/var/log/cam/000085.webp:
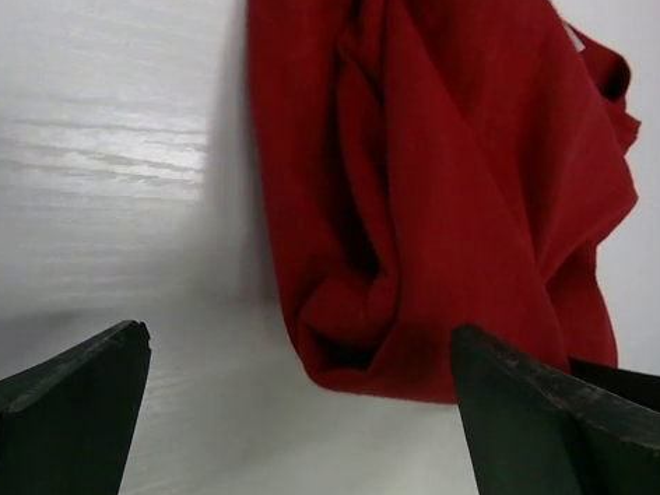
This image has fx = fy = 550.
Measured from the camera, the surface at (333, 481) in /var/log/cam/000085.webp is 23.9 centimetres away.
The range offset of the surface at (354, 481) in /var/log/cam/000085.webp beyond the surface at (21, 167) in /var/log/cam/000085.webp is 10.6 centimetres.
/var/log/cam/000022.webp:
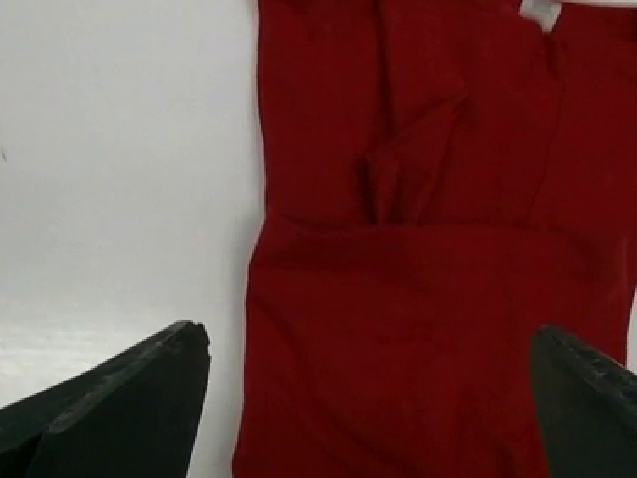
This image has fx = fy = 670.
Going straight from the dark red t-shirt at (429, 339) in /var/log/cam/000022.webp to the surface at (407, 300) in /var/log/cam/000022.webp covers 2.5 centimetres.
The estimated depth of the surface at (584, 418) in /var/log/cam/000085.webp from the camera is 7.9 centimetres.
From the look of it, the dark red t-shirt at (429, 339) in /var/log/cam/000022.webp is 36.4 centimetres from the camera.
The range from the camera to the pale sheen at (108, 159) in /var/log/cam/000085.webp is 15.8 centimetres.
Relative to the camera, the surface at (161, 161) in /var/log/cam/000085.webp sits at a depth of 16.9 centimetres.
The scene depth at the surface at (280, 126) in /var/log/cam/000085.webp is 18.6 centimetres.
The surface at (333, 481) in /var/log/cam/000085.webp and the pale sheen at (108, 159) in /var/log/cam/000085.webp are 16.7 centimetres apart.
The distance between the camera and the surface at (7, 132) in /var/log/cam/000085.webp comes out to 14.0 centimetres.
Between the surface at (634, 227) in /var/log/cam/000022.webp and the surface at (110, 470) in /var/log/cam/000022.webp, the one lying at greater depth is the surface at (634, 227) in /var/log/cam/000022.webp.
